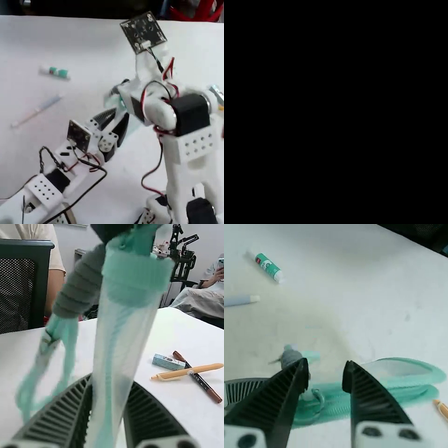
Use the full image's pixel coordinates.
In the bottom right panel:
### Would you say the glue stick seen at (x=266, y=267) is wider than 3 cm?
Nope

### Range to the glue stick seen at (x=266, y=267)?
35.8 cm.

